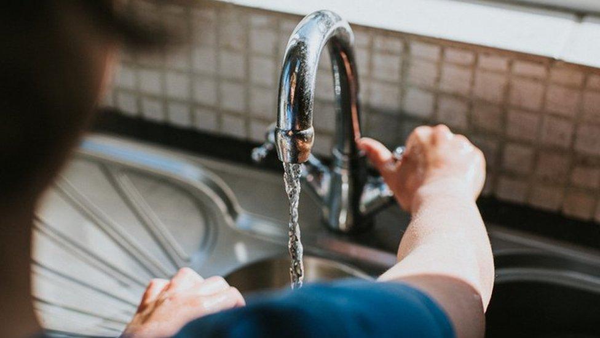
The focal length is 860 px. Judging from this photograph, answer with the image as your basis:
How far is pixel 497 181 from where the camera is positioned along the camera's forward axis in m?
1.05

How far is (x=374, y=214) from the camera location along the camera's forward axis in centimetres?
103

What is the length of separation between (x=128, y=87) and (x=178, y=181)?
18 centimetres

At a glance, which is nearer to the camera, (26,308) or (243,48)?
(26,308)

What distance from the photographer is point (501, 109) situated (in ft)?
3.32

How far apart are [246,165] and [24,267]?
0.73 metres

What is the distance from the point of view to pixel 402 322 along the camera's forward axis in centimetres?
56

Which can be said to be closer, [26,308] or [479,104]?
[26,308]

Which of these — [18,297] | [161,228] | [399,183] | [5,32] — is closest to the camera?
[5,32]

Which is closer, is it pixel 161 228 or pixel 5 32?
pixel 5 32

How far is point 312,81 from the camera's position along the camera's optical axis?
2.36 feet

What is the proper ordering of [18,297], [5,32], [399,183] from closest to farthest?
[5,32], [18,297], [399,183]

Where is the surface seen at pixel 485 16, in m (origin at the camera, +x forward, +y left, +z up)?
(1.07, -0.23, 0.19)

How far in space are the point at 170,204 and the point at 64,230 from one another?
14 centimetres

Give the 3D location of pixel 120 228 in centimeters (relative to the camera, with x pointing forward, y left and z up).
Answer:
(112, 23, -8)

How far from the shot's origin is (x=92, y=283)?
3.46 feet

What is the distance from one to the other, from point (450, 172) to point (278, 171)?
346 millimetres

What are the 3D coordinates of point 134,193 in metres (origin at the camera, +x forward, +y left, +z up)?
(1.17, 0.22, -0.03)

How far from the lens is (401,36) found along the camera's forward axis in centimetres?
103

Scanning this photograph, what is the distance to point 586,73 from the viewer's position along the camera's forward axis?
3.11ft

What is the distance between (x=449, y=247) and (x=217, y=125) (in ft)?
1.83

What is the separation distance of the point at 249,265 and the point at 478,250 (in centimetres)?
36

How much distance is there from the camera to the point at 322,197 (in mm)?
1023
